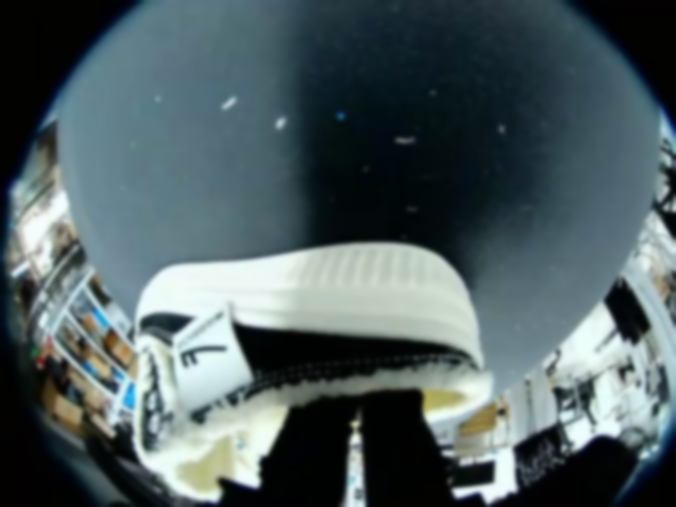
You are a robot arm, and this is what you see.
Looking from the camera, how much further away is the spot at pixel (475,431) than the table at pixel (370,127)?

about 1.866 metres

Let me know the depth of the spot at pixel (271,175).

about 0.069 metres

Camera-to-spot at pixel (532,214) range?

about 0.060 metres

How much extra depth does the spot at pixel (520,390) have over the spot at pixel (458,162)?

about 1.070 metres

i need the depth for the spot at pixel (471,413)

about 0.218 metres

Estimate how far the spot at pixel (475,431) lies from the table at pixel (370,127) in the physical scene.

about 3.197 metres

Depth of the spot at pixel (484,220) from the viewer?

about 0.067 metres

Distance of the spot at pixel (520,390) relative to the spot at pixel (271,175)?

about 1.915 metres

